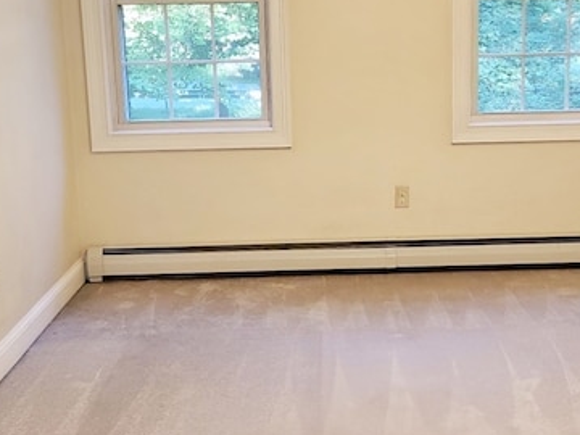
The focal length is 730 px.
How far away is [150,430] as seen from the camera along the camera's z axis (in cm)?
238

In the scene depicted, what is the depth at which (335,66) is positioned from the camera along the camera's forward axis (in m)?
3.56

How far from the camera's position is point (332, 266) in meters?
3.75

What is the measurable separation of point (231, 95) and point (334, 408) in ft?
6.02

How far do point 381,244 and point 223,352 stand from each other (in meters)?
1.17

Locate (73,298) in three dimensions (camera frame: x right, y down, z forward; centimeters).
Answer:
(-102, 38, 358)

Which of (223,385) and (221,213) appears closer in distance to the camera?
(223,385)

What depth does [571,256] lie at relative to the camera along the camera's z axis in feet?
12.1

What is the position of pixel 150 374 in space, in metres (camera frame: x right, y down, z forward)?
(-0.51, 0.57, 2.76)

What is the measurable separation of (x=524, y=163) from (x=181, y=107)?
1.78 meters

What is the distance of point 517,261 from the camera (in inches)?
146

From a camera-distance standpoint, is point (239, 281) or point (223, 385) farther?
point (239, 281)

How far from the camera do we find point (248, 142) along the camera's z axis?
366cm

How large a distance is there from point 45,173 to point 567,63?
2602 millimetres

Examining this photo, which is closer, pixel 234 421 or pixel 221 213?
pixel 234 421

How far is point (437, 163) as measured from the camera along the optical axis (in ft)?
12.0

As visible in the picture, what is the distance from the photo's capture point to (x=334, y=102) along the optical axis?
11.8 ft

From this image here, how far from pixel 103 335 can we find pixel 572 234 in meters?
2.34

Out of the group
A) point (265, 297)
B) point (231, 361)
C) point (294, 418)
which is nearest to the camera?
point (294, 418)

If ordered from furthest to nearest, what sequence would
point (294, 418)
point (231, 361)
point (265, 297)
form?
point (265, 297) > point (231, 361) > point (294, 418)

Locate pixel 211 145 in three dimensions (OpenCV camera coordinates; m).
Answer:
(-0.39, -0.36, 3.67)

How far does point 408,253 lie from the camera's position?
3730mm

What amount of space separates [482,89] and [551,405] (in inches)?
71.4
